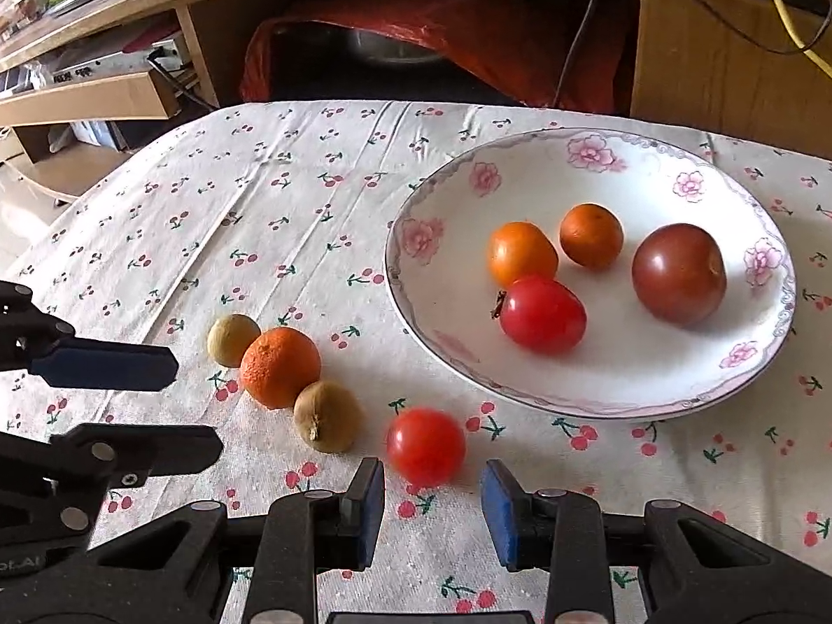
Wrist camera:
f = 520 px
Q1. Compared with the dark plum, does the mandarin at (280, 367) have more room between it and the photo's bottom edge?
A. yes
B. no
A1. B.

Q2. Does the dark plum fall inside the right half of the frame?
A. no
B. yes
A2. B.

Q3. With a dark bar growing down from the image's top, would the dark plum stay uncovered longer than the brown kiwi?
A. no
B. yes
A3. A.

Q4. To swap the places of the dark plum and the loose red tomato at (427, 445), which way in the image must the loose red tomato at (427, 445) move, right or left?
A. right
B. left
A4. A.

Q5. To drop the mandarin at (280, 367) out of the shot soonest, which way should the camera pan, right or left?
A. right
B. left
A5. A.

